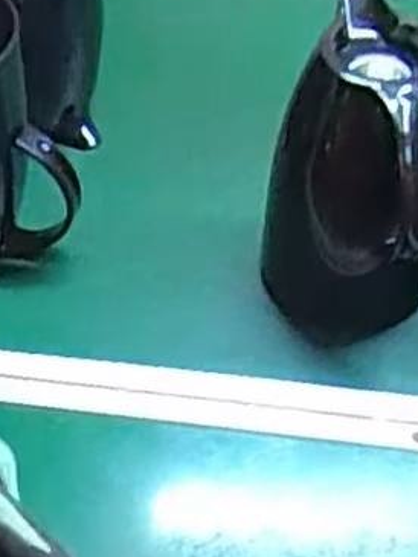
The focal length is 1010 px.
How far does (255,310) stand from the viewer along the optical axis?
30.11 inches

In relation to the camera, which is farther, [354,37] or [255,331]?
[255,331]

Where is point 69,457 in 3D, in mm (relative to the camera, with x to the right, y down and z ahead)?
(-94, 120, 673)

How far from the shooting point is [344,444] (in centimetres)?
68.0

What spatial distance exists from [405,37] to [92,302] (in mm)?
290

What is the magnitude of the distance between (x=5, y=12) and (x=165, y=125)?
0.217m

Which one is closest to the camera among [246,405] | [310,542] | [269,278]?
[310,542]

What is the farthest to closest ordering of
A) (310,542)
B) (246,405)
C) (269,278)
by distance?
(269,278) → (246,405) → (310,542)

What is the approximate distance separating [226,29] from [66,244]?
29.1 centimetres

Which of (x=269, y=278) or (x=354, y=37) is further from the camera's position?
(x=269, y=278)

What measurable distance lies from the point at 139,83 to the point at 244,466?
422 millimetres

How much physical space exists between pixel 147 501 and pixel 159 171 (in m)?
0.309

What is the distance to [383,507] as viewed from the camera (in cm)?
64.2

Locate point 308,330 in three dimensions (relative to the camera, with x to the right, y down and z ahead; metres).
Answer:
(0.075, 0.039, 0.756)

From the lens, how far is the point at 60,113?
86.3 centimetres

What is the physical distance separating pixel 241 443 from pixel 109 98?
38.6 cm

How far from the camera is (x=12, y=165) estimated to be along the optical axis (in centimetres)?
74.9

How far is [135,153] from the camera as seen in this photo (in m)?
0.882

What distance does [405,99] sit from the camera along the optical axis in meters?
0.614

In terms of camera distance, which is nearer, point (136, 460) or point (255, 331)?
point (136, 460)

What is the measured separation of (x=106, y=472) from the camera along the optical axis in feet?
2.192

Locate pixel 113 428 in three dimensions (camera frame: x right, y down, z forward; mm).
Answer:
(-66, 103, 689)

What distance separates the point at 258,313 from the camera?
76.5cm
